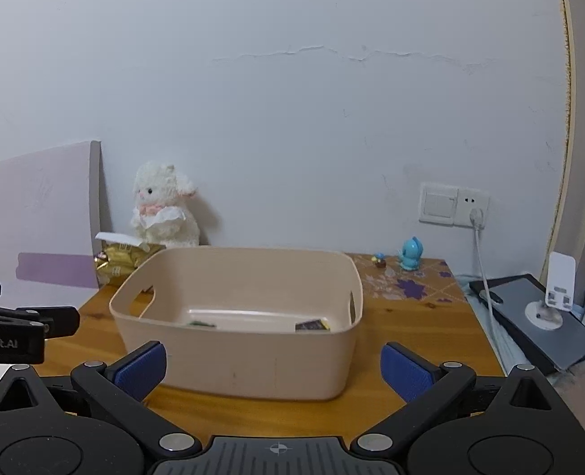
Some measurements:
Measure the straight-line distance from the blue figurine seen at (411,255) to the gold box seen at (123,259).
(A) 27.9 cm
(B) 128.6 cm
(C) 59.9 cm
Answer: C
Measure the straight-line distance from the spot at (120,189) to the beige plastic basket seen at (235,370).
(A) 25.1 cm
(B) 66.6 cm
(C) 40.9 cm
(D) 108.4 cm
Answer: B
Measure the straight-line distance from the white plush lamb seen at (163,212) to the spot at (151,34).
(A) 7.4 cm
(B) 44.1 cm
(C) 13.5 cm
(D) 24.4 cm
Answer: B
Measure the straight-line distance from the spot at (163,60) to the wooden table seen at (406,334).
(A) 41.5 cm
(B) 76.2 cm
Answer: B
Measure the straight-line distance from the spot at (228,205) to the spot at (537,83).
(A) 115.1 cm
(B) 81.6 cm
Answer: B
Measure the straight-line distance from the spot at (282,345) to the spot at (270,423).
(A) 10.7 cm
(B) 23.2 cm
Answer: A
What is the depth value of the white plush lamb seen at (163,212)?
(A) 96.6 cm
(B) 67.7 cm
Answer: B
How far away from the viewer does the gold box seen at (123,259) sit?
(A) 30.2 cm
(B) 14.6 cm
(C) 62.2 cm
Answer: C
